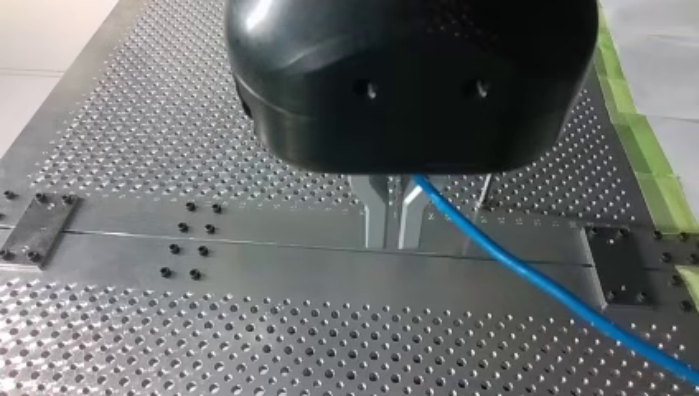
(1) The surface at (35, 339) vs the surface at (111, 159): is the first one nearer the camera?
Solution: Yes
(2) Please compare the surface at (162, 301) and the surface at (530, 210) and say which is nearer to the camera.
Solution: The surface at (162, 301)
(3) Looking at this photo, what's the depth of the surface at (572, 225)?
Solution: Roughly 57.0 cm
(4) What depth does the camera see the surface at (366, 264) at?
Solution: Roughly 53.0 cm
